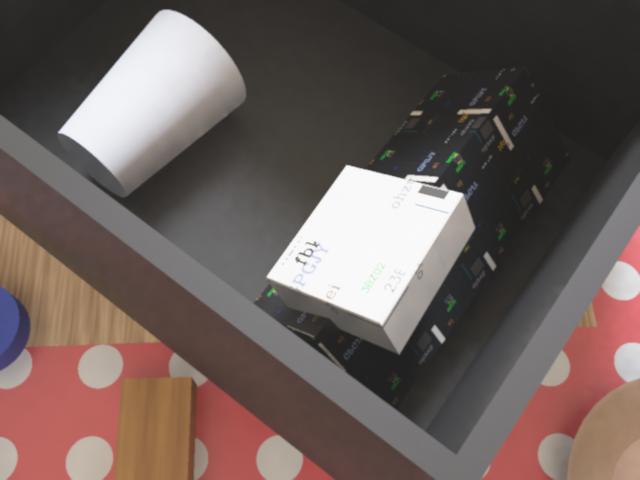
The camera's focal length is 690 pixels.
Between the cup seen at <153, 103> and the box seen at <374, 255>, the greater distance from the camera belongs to the cup.
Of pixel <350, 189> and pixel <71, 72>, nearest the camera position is pixel <350, 189>.
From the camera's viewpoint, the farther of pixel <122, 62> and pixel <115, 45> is pixel <115, 45>.
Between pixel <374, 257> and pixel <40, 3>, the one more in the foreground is pixel <374, 257>.
